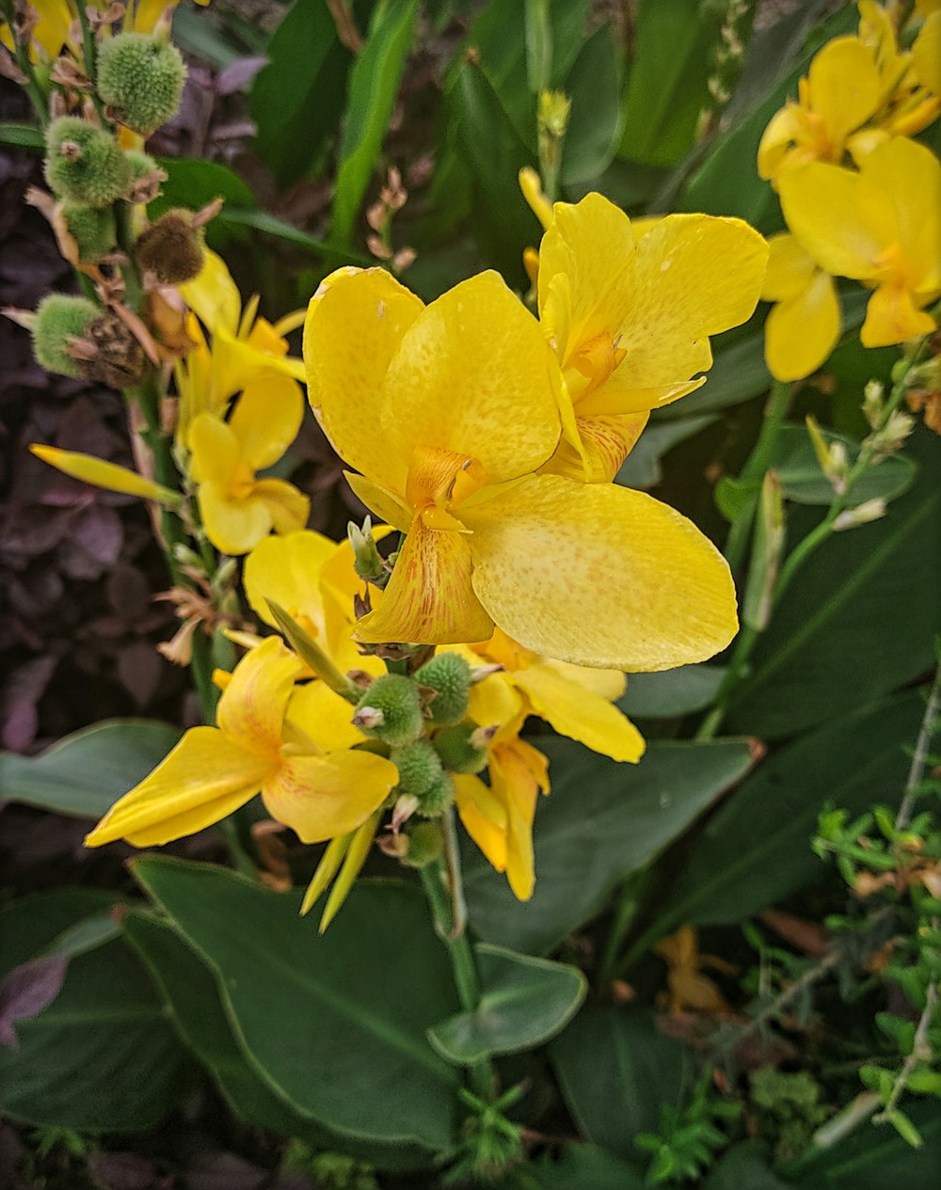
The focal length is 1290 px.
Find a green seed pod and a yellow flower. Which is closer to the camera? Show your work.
Green seed pod: pixel (140, 80), depth ≈ 34.9 cm
Yellow flower: pixel (483, 490), depth ≈ 28.4 cm
Depths: 28.4 < 34.9
Closer to the camera: yellow flower
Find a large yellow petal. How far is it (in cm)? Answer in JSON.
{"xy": [601, 575], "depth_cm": 27.4}
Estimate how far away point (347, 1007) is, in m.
0.517
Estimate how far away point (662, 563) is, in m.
0.272
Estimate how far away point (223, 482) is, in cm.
41.8
